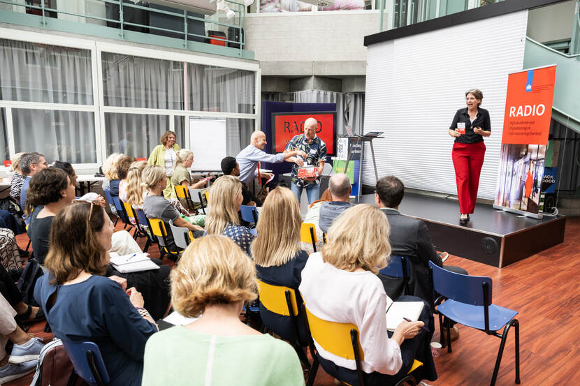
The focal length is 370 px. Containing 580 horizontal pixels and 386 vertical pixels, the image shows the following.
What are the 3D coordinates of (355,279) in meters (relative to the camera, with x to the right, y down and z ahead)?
(0.26, 0.35, 1.49)

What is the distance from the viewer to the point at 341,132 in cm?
985

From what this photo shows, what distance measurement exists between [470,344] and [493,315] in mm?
585

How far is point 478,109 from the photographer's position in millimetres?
4555

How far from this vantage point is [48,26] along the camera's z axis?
21.3 ft

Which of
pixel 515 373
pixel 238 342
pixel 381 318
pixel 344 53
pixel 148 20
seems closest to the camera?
pixel 238 342

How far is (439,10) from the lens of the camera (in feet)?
22.9

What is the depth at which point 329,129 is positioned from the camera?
26.6ft

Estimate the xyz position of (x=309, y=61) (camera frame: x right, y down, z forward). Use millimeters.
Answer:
(468, -3218, 9102)

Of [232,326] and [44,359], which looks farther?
[44,359]

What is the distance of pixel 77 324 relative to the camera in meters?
1.44

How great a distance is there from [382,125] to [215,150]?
3693 mm

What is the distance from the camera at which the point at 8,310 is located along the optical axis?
7.36 feet

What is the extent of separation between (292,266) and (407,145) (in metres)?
6.17

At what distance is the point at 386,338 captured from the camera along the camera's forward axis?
150 cm

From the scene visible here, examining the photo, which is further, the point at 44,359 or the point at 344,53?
the point at 344,53

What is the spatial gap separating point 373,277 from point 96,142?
7.09 metres

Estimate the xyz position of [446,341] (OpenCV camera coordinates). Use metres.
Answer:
(1.16, 1.10, 2.77)

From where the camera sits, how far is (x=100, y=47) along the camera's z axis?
22.6 ft

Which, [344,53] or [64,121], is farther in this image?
[344,53]

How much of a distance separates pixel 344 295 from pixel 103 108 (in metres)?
7.09

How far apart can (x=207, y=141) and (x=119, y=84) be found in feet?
6.68

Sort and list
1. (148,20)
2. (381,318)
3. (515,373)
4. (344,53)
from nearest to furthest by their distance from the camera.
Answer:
(381,318) < (515,373) < (148,20) < (344,53)
